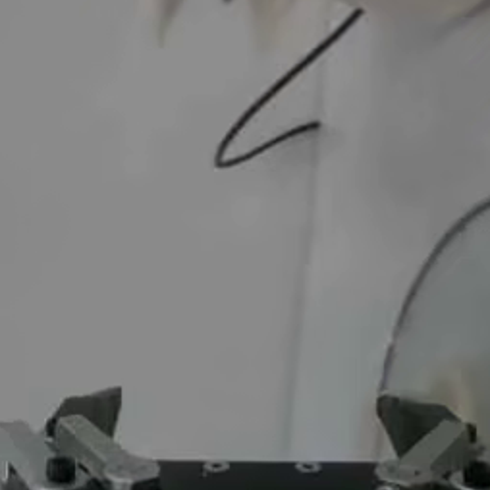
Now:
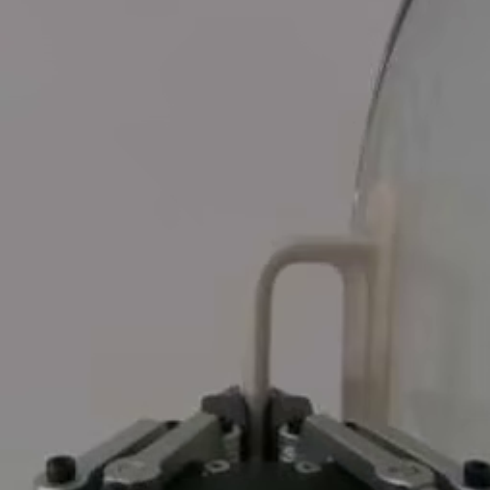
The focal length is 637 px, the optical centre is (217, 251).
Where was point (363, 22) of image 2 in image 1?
[88, 107]
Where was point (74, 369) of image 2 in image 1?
out of view
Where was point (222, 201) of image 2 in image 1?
out of view
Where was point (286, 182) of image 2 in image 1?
[26, 240]
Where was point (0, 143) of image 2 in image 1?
out of view
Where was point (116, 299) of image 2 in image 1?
out of view
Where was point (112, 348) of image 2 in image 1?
out of view
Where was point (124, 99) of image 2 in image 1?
out of view
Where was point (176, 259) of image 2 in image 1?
out of view
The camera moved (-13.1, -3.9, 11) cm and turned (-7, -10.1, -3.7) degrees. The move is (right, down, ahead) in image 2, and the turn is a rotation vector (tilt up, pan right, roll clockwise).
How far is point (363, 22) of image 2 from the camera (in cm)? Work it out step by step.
In image 1: (88, 107)
Lens distortion: small
Corrected for the turn = (88, 107) rotated by (7, 10.1, 3.7) degrees = (212, 21)
Shift in x = 212 - 363 = -151 px
Pixels from centre = 212 - 217 = -5 px
Depth = (focal length · move right - pixels from centre · move ahead) / shift = (637 · (-13.1) - (-5) · 11) / (-151) = (-8344.7 - (-55)) / (-151) = -8289.7 / (-151) = 54.9 cm
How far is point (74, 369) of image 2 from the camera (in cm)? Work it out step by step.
In image 1: out of view, so can't triangulate
Depth ≈ 52.3 cm
